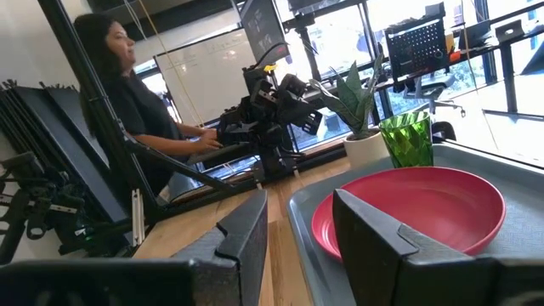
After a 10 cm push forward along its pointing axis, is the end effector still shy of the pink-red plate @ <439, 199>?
yep
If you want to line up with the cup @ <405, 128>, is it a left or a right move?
right
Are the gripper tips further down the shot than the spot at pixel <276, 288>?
Nope.
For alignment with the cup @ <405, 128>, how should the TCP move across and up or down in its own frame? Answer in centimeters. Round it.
The in-plane displacement from the gripper axis to the cup @ <405, 128> amounts to 21 cm to the right and 7 cm down.
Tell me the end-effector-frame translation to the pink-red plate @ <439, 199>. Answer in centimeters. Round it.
It's 24 cm to the right, 16 cm down and 28 cm forward.
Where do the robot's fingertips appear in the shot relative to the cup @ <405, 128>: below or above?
In the shot, the robot's fingertips are below the cup @ <405, 128>.
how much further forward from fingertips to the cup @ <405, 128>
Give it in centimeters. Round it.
Approximately 37 cm.
